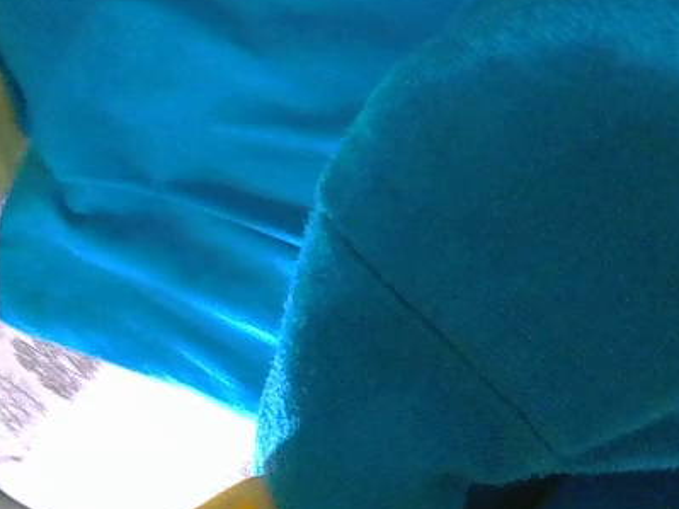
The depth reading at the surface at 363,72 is 15.6 cm.
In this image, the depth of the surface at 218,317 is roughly 20.6 cm.
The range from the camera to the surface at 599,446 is 9.2 cm.
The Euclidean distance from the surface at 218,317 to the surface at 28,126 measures 8.4 cm.
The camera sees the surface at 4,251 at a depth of 23.3 cm.
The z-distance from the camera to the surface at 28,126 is 20.0 cm.
